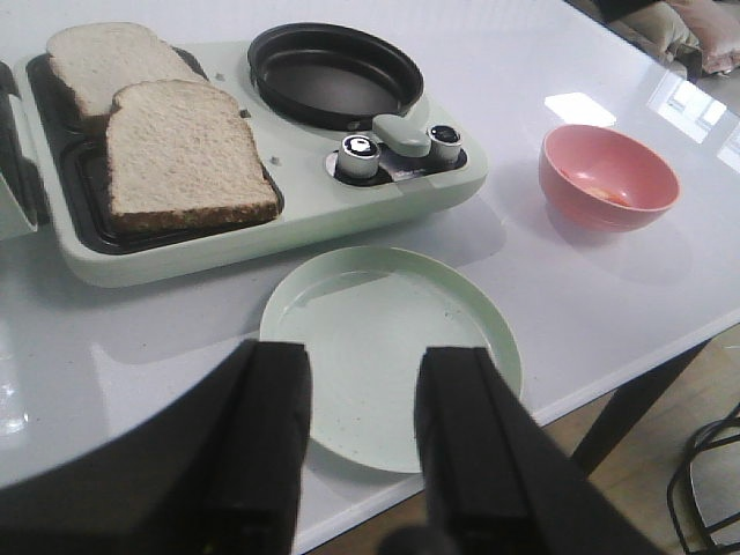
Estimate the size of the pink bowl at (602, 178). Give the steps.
True span ≈ 13.6 cm
Opposite edges: (539, 168), (679, 192)
Apparent span = √((679 − 539)² + (192 − 168)²) = 142 px
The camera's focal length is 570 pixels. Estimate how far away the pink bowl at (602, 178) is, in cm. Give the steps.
Depth = focal length × true span ÷ apparent span = 570 × 13.6 ÷ 142 = 54.6 cm
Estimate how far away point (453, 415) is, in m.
0.090
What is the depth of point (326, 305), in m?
0.430
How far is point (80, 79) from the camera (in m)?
0.452
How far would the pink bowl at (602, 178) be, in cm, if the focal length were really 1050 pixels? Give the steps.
Depth = focal length × true span ÷ apparent span = 1050 × 13.6 ÷ 142 = 100.6 cm
